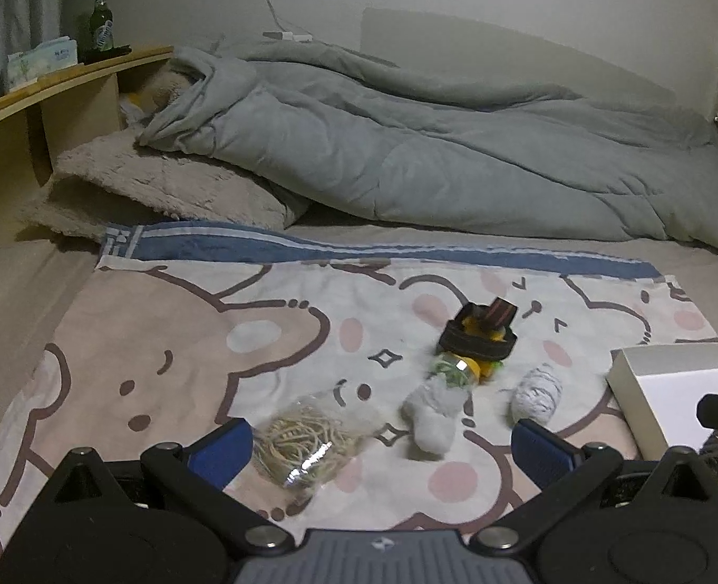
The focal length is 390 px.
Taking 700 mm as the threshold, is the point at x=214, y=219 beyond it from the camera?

No

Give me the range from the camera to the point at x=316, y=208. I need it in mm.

758 mm

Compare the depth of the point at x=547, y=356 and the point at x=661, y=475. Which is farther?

The point at x=547, y=356

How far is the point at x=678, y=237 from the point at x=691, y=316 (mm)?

396 mm

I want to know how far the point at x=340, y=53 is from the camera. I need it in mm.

778 mm

